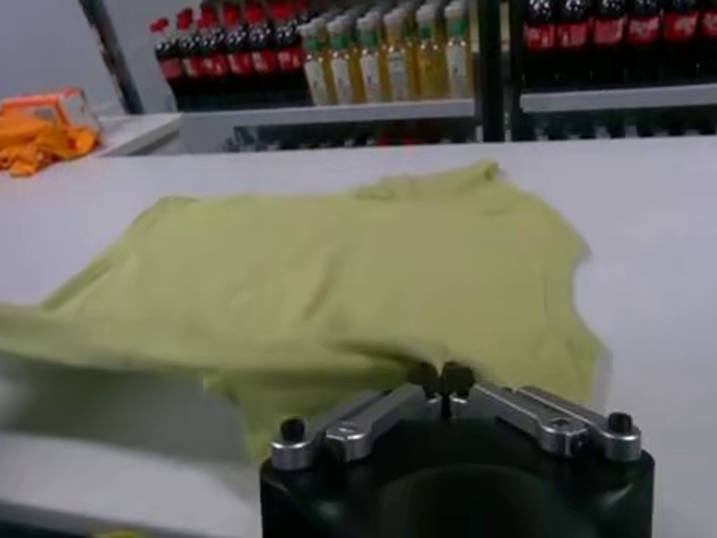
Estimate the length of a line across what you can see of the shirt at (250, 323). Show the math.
Physical size ≈ 41.7 cm
Edges: (4, 352), (573, 287)
Apparent size = √((573 − 4)² + (352 − 287)²) = 573 px
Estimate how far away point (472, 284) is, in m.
0.436
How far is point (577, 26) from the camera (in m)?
1.061
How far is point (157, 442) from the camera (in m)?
0.333
